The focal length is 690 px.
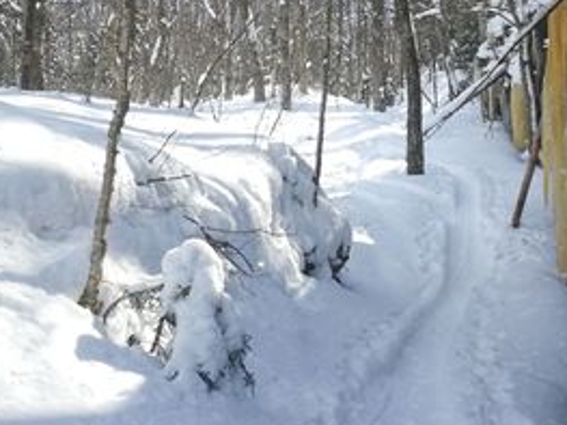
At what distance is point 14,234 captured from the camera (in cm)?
447

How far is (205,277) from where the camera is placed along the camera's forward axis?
431cm

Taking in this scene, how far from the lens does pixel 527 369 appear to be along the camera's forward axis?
18.0 ft

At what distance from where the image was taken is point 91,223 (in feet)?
16.3

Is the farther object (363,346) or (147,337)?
(363,346)

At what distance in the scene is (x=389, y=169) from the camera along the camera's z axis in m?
12.2

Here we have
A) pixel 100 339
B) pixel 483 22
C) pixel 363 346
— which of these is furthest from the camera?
pixel 483 22

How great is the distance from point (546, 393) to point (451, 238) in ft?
14.0

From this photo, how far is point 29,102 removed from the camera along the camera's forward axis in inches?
255

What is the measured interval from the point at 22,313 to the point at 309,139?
31.7 feet

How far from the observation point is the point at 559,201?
7423 mm

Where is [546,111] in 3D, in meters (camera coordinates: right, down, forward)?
(2.87, -1.12, 7.65)

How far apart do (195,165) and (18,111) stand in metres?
1.61

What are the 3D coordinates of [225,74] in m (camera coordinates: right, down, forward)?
(-2.45, -5.72, 28.27)

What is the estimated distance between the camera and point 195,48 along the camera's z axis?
28.0m

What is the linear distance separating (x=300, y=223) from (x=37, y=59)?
22.7ft

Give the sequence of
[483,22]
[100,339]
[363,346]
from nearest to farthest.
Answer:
[100,339] → [363,346] → [483,22]

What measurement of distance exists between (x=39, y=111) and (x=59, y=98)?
5.24 ft

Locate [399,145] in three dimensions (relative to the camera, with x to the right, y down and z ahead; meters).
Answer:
(2.33, -1.36, 14.00)

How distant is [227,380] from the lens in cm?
435

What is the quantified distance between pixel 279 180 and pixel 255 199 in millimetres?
543

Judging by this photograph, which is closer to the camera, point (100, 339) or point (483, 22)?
point (100, 339)
